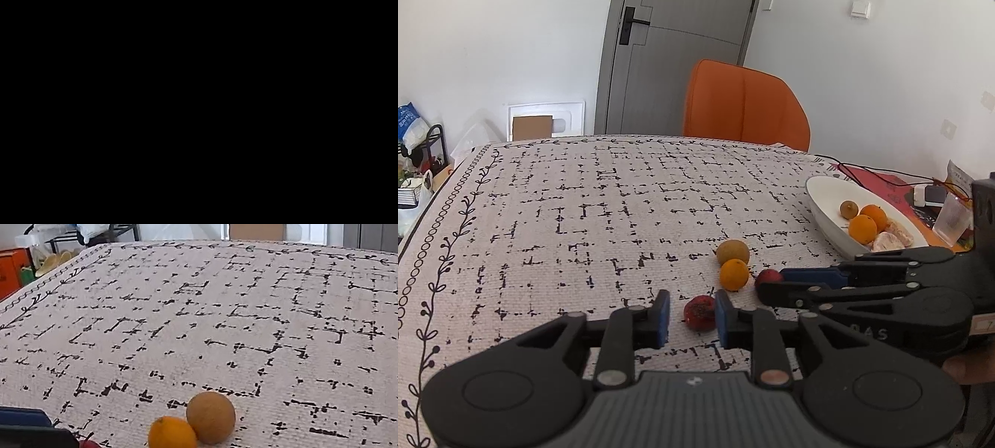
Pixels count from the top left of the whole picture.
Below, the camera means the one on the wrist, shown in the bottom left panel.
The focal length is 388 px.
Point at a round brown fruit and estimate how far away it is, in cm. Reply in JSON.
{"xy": [210, 417], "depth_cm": 18.9}
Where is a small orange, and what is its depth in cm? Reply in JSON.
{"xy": [173, 438], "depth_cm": 16.7}
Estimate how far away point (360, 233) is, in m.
1.448
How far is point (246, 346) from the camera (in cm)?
25.8
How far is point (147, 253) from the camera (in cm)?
45.5
